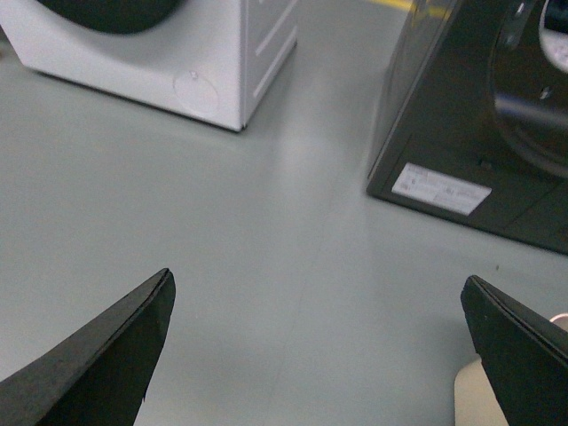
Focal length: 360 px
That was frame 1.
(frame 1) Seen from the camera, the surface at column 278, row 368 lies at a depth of 58 cm.
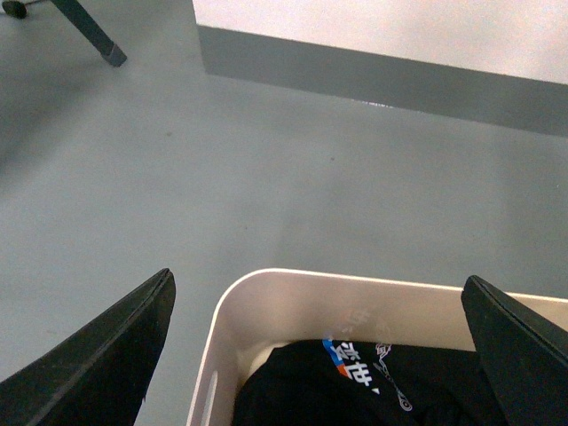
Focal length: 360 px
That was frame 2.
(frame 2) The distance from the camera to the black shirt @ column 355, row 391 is 44 cm.
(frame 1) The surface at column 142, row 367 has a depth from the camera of 9 cm.
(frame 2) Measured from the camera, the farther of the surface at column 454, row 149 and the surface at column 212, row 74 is the surface at column 212, row 74.
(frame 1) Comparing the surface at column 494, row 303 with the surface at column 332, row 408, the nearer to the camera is the surface at column 494, row 303.
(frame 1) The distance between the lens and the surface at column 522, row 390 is 8 cm.
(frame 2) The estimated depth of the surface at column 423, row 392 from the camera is 43 cm.
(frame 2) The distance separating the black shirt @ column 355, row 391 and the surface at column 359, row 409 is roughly 2 cm.
